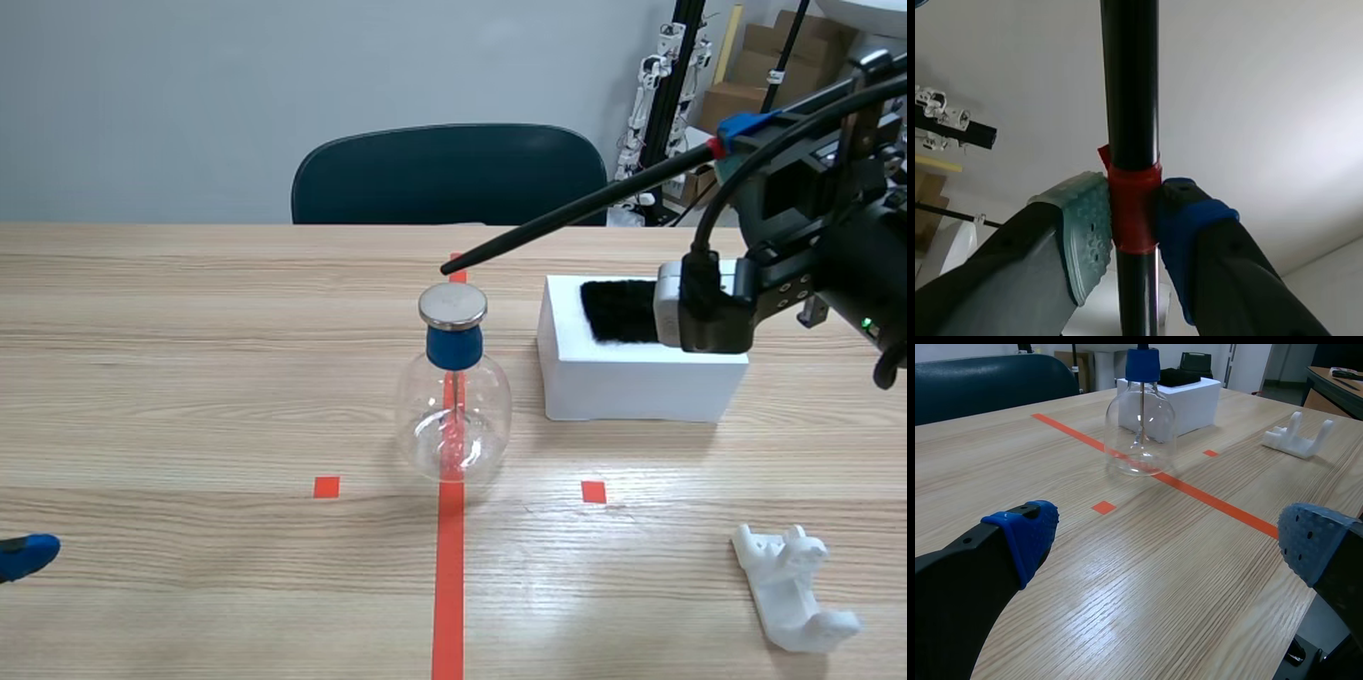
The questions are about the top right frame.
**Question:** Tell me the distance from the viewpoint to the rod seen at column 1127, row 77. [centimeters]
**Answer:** The camera is 10.4 cm from the rod seen at column 1127, row 77.

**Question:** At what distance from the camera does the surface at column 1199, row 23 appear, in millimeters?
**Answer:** That's 1378 mm.

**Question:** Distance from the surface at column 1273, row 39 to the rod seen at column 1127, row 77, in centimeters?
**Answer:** About 139.5 cm apart.

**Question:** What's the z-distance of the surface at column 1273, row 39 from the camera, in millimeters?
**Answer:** It's 1377 mm away.

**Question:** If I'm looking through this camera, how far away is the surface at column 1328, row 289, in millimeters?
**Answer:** About 2500 mm.

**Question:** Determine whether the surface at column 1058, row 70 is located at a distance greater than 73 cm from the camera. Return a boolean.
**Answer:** true

